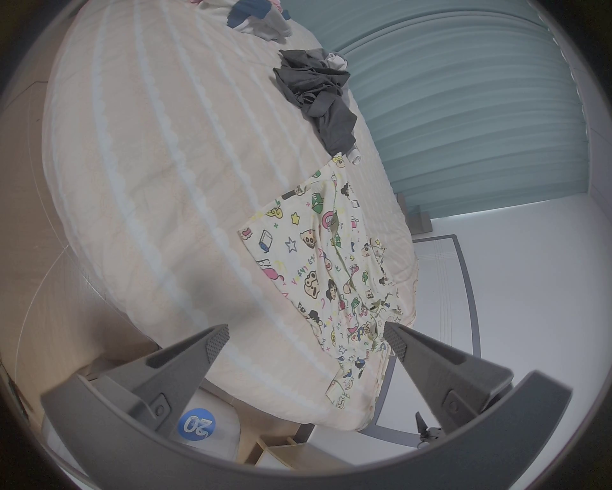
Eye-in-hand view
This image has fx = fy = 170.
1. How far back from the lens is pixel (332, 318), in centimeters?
32.5 centimeters
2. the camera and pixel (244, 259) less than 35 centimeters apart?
Yes
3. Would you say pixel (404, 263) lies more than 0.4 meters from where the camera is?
Yes
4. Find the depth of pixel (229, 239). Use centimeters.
19.7 centimeters
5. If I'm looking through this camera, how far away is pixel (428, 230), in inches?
52.2 inches
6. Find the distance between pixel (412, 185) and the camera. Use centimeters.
140.2 centimeters
